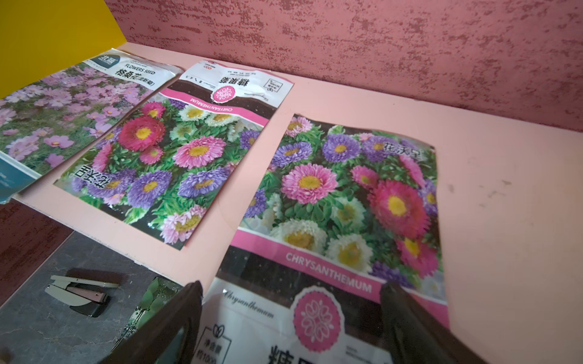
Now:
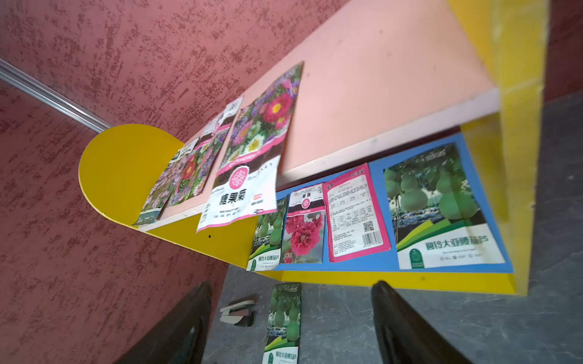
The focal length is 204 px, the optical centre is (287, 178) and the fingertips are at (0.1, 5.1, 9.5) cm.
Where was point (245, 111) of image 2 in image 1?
[304, 126]
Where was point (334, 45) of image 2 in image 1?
[497, 182]
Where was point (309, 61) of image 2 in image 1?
[443, 156]
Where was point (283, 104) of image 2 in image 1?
[410, 210]
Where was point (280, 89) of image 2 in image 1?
[400, 169]
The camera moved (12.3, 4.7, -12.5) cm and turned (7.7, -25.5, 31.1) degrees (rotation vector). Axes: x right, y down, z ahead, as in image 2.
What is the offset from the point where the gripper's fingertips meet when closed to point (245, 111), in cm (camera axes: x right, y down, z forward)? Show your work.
In image 1: (304, 126)
Lens distortion: small
Without the rotation = (304, 126) rotated by (-7.7, 25.5, -31.1) degrees = (372, 122)
Disparity in x = 372 - 245 = 127 px
Pixels from centre = 372 - 287 = 85 px
Depth = (focal length * move right - pixels from centre * move ahead) / disparity = (204 * 12.3 - 85 * (-12.5)) / 127 = (2509.2 - (-1062.5)) / 127 = 3571.7 / 127 = 28.1 cm
Right of the camera: about -5.8 cm
Down from the camera: about -8.5 cm
Offset = (right, down, depth) - fingertips = (-5.8, -8.5, 28.1) - (0.1, 5.1, 9.5) = (-5.9, -13.6, 18.6) cm
Would closing now pinch that exact spot? no
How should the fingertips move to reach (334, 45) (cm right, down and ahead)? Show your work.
In image 1: (497, 182)
Lens distortion: small
Without the rotation = (497, 182) rotated by (-7.7, 25.5, -31.1) degrees = (785, -30)
Disparity in x = 785 - 334 = 451 px
Pixels from centre = 785 - 287 = 498 px
Depth = (focal length * move right - pixels from centre * move ahead) / disparity = (204 * 12.3 - 498 * (-12.5)) / 451 = (2509.2 - (-6225)) / 451 = 8734.2 / 451 = 19.4 cm
Right of the camera: about 4.5 cm
Down from the camera: about -11.7 cm
Offset = (right, down, depth) - fingertips = (4.5, -11.7, 19.4) - (0.1, 5.1, 9.5) = (4.4, -16.8, 9.9) cm
Would closing now pinch that exact spot? no
